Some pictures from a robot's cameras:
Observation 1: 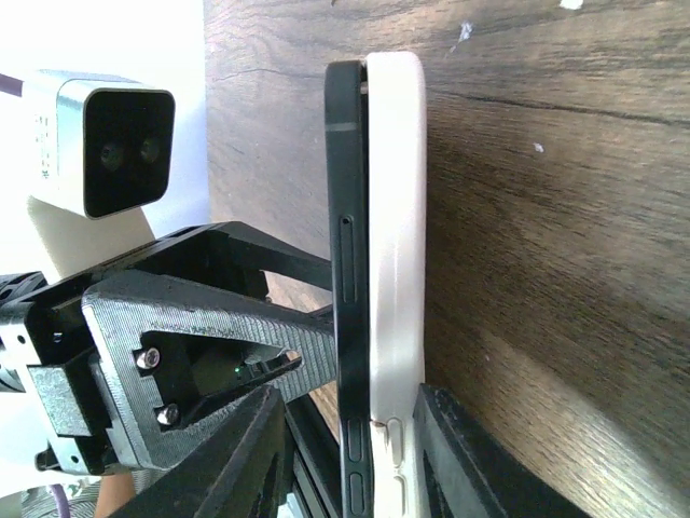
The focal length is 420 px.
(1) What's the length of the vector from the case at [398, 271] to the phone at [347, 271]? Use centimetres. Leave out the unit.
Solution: 1.1
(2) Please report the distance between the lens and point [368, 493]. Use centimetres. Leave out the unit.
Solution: 9.9
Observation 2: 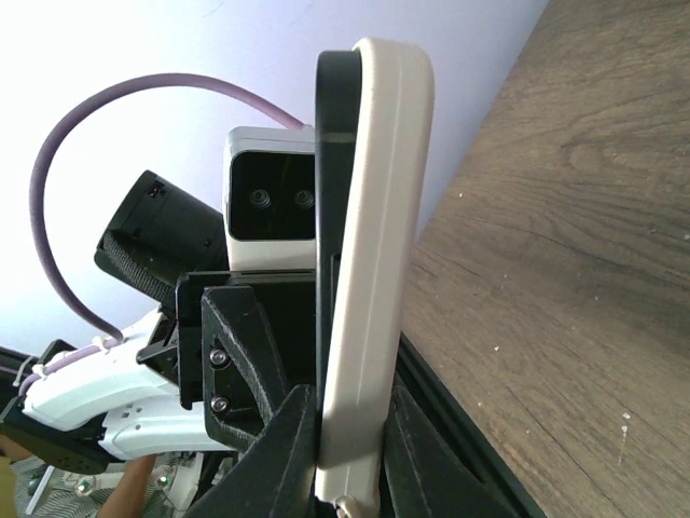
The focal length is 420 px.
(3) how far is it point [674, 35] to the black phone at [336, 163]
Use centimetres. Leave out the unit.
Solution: 45.3
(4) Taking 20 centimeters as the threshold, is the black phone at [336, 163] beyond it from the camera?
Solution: no
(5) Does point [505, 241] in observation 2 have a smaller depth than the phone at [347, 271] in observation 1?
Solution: no
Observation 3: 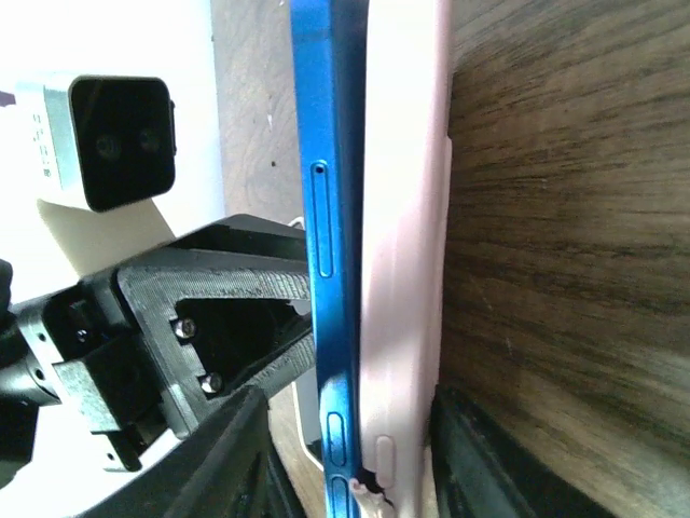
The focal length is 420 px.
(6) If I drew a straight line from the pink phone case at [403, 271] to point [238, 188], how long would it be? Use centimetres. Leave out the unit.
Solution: 48.3
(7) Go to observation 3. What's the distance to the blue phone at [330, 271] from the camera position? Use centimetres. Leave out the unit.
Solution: 7.9
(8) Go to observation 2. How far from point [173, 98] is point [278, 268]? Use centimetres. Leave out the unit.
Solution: 51.0
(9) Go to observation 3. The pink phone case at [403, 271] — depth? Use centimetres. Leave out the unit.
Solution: 7.6
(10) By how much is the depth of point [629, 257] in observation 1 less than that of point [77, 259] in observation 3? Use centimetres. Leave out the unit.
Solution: 6.1
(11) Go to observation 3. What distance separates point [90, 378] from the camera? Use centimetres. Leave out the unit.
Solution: 12.7
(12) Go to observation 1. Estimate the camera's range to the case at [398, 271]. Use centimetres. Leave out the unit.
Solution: 8.5
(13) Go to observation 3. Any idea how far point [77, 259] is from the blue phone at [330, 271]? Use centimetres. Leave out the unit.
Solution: 10.9
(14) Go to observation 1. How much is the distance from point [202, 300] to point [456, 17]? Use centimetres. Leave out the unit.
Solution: 11.1
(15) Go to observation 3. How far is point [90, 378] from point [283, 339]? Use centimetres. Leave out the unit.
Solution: 6.9
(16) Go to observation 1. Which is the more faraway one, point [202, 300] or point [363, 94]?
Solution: point [202, 300]
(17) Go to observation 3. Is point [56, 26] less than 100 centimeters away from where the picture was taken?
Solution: yes
